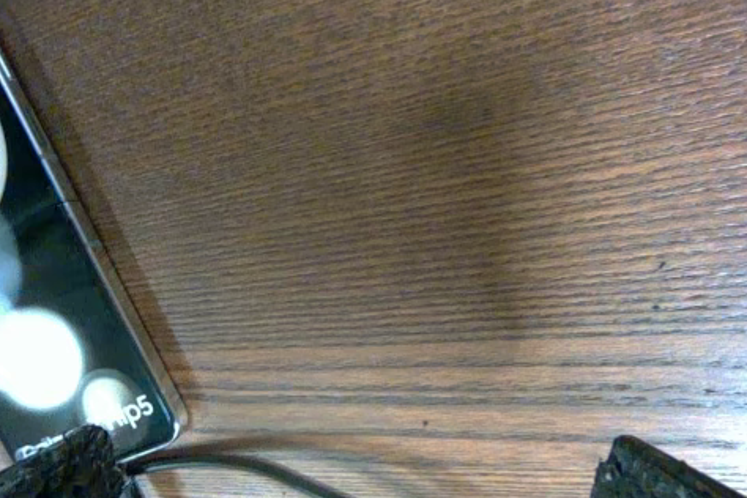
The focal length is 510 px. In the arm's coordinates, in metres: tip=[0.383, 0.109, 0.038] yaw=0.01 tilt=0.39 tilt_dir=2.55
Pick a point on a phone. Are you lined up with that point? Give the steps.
Phone: pixel (30, 311)
Spot straight below the gripper: (419, 365)
Offset right in the image ≈ -0.129 m
Offset up in the image ≈ 0.004 m
Image right, in the arm's axes = (cos(yaw), sin(yaw)) = (cos(0.01), sin(0.01)) = (1.000, 0.010)
Image up, in the arm's axes = (-sin(yaw), cos(yaw)) = (-0.010, 1.000)
Move = offset right × image right + offset up × image up = -0.129 × (1.000, 0.010) + 0.004 × (-0.010, 1.000) = (-0.129, 0.003) m
New position = tip + move = (0.383, 0.109) + (-0.129, 0.003) = (0.254, 0.112) m
Length of the move = √((-0.129)² + 0.003²) = 0.129 m
Lined up (within 0.02 m)? 0.129 ≥ 0.02, so no
